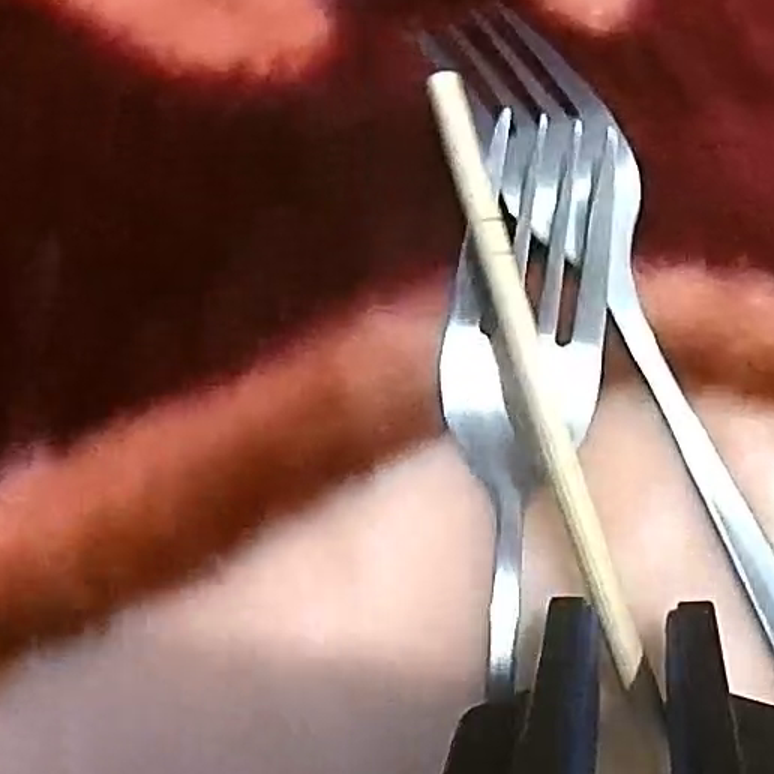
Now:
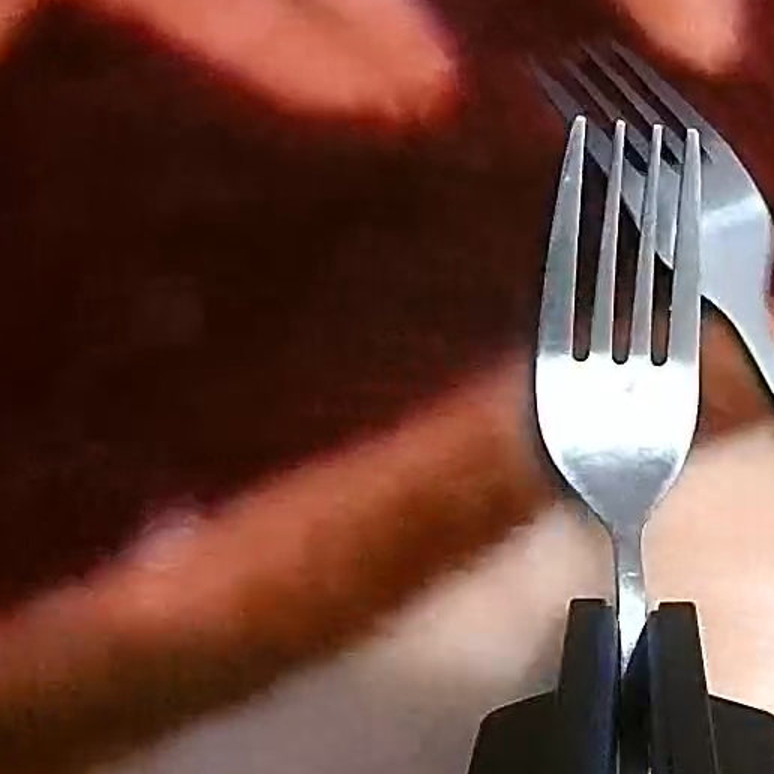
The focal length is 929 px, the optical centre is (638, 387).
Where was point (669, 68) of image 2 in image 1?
[555, 30]
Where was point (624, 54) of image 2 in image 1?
[509, 18]
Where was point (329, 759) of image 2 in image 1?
[156, 695]
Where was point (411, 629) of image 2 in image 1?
[238, 569]
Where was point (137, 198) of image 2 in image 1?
[23, 155]
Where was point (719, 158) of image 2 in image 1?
[592, 118]
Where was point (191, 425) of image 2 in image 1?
[52, 367]
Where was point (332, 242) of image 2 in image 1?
[197, 196]
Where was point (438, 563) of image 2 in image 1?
[273, 508]
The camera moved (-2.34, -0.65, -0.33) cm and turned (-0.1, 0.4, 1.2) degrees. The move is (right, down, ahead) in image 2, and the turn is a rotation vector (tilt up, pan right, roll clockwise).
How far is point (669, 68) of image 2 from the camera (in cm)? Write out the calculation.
Same point in image 1: (555, 30)
Lens distortion: too large to triangulate
Depth by eye ≈ 16.5 cm
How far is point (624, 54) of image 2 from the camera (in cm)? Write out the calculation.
Same point in image 1: (509, 18)
Lens distortion: too large to triangulate
Depth by eye ≈ 16.3 cm
